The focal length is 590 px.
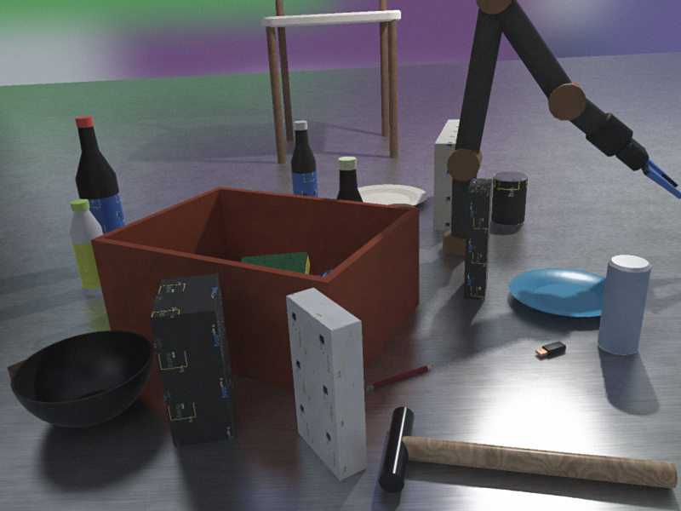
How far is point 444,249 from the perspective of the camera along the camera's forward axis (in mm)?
1203

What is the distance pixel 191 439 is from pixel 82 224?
1.734ft

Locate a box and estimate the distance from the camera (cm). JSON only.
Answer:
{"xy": [193, 358], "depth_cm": 65.8}

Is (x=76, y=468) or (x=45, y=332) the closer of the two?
(x=76, y=468)

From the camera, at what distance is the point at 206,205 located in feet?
3.53

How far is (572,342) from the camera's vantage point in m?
0.87

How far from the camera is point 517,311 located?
0.97 meters

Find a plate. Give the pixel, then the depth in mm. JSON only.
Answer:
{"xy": [392, 194], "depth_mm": 1594}

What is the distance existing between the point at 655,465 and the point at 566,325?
1.096 ft

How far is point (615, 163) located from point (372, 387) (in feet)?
4.51

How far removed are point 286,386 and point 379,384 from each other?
0.405ft

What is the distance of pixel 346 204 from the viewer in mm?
988

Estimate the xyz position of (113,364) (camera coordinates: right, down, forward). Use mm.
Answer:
(-315, 151, 826)

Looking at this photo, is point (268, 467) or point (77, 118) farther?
point (77, 118)

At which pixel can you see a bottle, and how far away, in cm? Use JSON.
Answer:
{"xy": [303, 163], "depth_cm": 139.4}

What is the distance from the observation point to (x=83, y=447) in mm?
705

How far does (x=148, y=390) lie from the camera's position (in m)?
0.81

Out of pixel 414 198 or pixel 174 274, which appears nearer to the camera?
pixel 174 274

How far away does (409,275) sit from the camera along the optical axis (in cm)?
94.4

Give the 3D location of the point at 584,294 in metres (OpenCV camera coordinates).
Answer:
(0.411, 0.065, 1.001)
